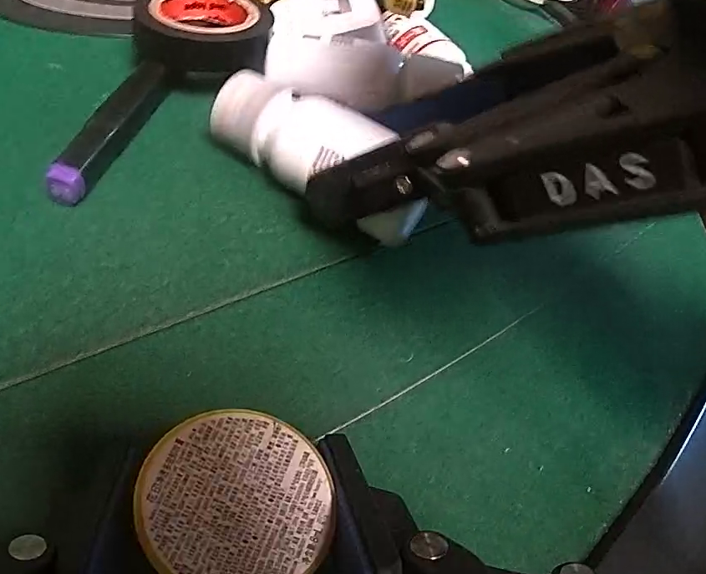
Please tell me the depth of point (242, 498) as seen from the camera. A rough figure will do. around 95 mm
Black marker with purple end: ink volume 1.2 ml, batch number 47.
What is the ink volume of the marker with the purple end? 1.2 ml
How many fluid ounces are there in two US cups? 16 fluid ounces
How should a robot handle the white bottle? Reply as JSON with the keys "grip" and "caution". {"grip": "hold it around the body with gentle, even pressure", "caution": "avoid squeezing hard enough to dent it or twisting the cap loose"}
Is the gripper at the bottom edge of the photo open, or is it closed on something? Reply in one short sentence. It is closed on a round object with a printed label.
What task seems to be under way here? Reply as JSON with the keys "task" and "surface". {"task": "picking up and moving small items with two grippers", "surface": "green tabletop"}
Tell me how far into the scene the small yellow tin at (236, 506) sits, measured from the camera. A rough figure will do. around 94 mm
